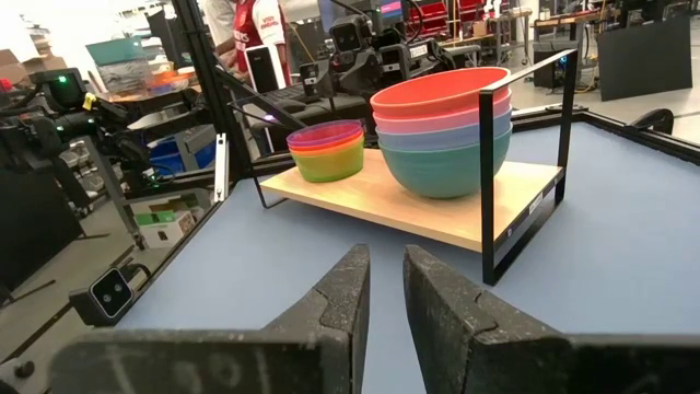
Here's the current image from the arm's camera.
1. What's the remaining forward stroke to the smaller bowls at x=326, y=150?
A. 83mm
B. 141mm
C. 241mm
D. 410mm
D
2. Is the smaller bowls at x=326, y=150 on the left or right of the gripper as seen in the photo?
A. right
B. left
B
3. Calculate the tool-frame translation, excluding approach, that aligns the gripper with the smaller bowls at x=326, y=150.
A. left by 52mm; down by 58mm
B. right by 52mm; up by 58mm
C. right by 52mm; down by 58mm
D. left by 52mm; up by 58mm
A
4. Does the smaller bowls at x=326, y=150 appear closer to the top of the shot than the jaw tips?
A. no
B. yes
B
